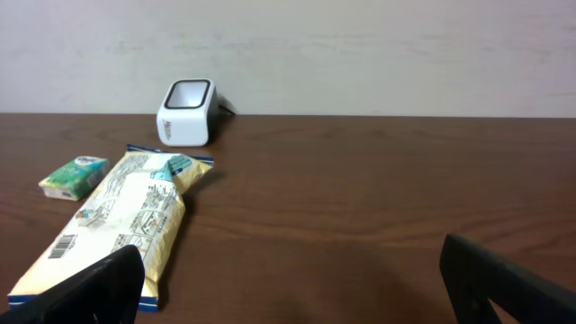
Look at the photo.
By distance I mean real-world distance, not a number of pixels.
Quick check: how far is the point at (37,121) from the point at (347,126)? Round it.
Answer:
about 67 cm
Quick sanity check: the point at (502,175) more than 80 cm out from the camera?
Answer:
no
How far back from the lens is the point at (411,298)? Round it.
Answer:
about 26 cm
How far does the camera sit from the point at (347,126)? Round it.
Answer:
about 56 cm
What distance is the point at (37,121) from the camera at? Round it.
Answer:
about 64 cm
How far is the point at (502,175) away from the point at (544,73)? Round it.
Answer:
about 26 cm
How far off is the point at (411,298) from the point at (293,26)? Round it.
Answer:
about 46 cm
How far away does the point at (293,26) sit from the point where this was shot? Round it.
Answer:
about 52 cm
